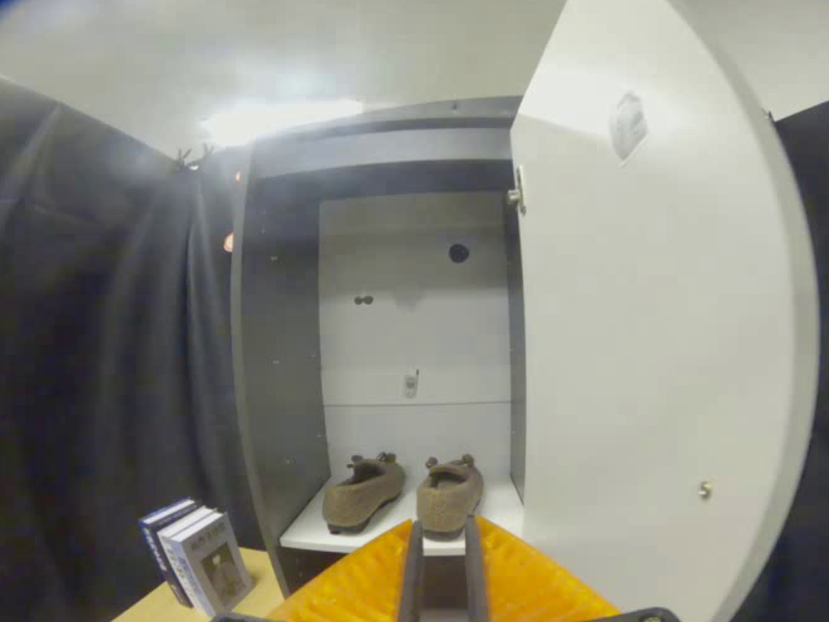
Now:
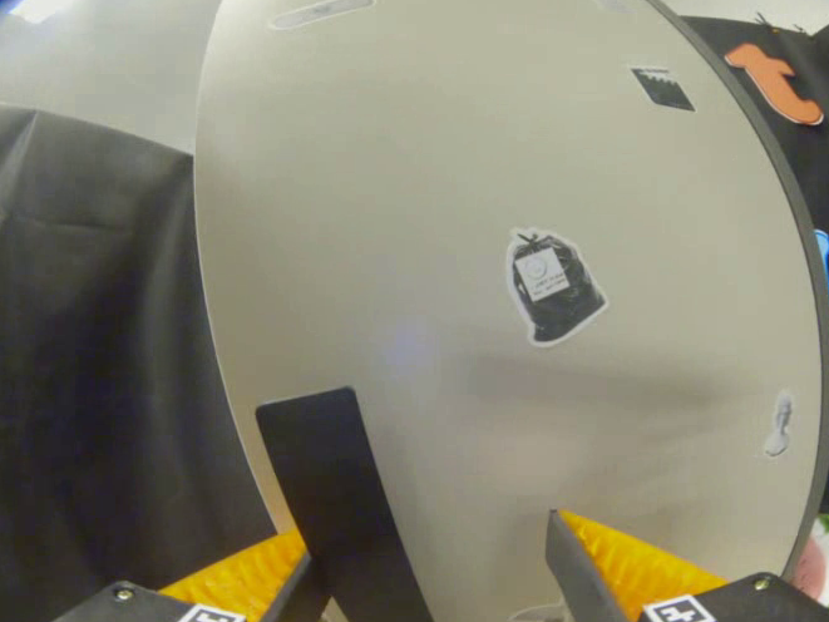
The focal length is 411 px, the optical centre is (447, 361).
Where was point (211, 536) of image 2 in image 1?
[129, 495]
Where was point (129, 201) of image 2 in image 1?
[120, 198]
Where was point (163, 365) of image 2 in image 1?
[117, 345]
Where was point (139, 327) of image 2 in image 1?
[105, 311]
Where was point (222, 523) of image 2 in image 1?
[140, 485]
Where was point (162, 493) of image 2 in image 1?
[99, 451]
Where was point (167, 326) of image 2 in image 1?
[126, 313]
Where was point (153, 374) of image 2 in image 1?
[108, 351]
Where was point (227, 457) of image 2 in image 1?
[153, 429]
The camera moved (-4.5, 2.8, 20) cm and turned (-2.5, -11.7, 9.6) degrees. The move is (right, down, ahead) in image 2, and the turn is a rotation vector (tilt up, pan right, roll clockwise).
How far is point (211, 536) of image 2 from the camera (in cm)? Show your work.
Same point in image 1: (129, 495)
Lens distortion: too large to triangulate
Estimated depth ≈ 67.8 cm
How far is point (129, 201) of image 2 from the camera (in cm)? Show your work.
Same point in image 1: (120, 198)
Lens distortion: too large to triangulate
Estimated depth ≈ 58.8 cm
